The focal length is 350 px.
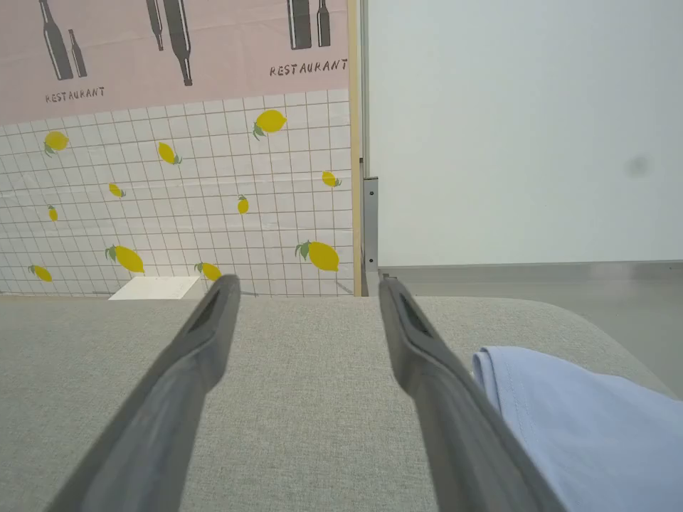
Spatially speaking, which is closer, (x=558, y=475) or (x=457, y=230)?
(x=558, y=475)

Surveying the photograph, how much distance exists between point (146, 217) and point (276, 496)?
89.9 cm

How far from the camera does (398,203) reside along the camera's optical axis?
1.053 m

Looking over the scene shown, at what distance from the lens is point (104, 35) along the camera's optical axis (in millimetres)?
729

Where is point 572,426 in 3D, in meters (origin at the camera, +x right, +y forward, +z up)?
(0.149, 0.244, -0.111)

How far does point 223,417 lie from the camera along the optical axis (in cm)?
28.2

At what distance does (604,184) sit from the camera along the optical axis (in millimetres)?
1014

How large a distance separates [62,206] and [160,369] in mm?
1155

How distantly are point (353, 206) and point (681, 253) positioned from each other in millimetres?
965

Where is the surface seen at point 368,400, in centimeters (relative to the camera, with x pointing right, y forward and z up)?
(2.2, 30.1, -12.1)

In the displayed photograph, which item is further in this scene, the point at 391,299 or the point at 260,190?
the point at 260,190

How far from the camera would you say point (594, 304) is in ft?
3.737

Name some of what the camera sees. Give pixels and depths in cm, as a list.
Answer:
- garment (610,426): 24.4 cm

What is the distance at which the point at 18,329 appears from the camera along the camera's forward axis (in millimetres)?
404

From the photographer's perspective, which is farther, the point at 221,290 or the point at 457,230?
the point at 457,230

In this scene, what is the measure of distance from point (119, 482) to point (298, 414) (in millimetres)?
255

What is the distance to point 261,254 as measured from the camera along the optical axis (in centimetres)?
95.7

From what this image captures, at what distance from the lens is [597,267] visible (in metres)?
1.138
